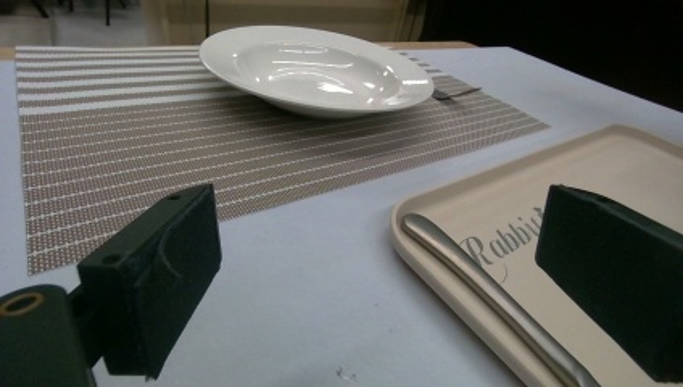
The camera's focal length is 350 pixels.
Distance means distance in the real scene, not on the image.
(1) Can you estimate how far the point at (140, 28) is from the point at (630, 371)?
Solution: 3.102 m
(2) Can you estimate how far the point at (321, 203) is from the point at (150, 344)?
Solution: 0.155 m
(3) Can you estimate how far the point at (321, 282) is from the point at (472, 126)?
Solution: 0.256 m
